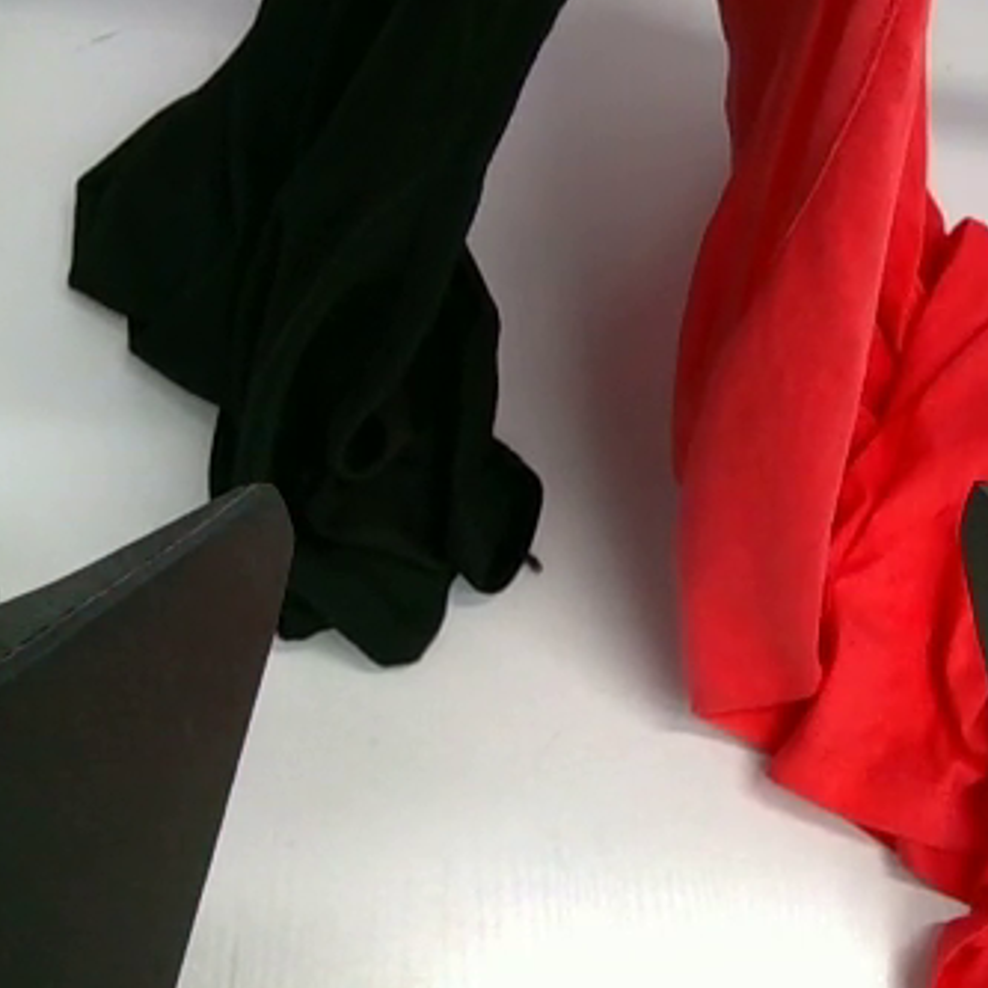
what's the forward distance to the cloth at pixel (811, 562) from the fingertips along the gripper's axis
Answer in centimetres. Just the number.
10.8
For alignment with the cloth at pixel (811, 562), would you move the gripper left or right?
right
